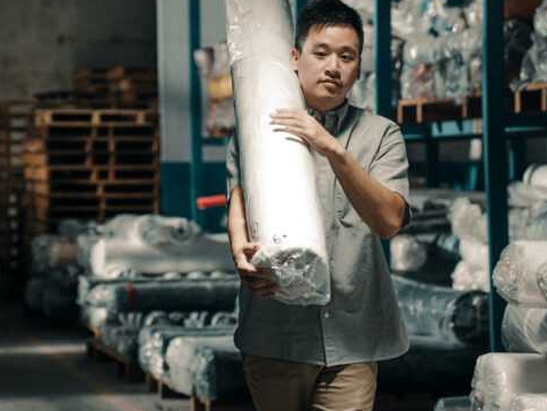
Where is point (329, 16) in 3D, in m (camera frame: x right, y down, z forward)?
(0.15, -0.49, 3.38)

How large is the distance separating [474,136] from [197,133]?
19.7 feet

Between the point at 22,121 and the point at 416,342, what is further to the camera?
the point at 22,121

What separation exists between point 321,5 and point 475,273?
4112 millimetres

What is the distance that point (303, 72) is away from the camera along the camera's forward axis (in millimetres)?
3473

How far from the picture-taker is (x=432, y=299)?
283 inches

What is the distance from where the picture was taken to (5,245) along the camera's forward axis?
598 inches

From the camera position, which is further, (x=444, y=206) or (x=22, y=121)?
(x=22, y=121)

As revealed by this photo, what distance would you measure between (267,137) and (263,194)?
172 millimetres

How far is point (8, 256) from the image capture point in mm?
14950

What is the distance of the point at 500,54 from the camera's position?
19.2 feet

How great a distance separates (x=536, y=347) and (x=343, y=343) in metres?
0.78

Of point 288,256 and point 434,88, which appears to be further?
point 434,88

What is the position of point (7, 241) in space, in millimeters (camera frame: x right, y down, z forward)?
(-3099, 422, 15093)

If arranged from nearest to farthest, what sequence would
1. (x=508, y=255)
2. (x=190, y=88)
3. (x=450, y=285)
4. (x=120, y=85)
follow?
(x=508, y=255), (x=450, y=285), (x=190, y=88), (x=120, y=85)

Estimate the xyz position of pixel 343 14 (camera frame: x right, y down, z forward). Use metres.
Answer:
(0.18, -0.49, 3.38)

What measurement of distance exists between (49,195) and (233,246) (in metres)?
10.3

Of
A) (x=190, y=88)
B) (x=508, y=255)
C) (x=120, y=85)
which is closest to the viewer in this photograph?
(x=508, y=255)

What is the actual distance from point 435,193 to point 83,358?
3093mm

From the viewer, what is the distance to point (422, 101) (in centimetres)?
713

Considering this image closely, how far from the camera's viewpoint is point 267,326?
3.36 m

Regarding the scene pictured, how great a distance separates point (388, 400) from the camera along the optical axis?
7232 millimetres

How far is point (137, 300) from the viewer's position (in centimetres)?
921
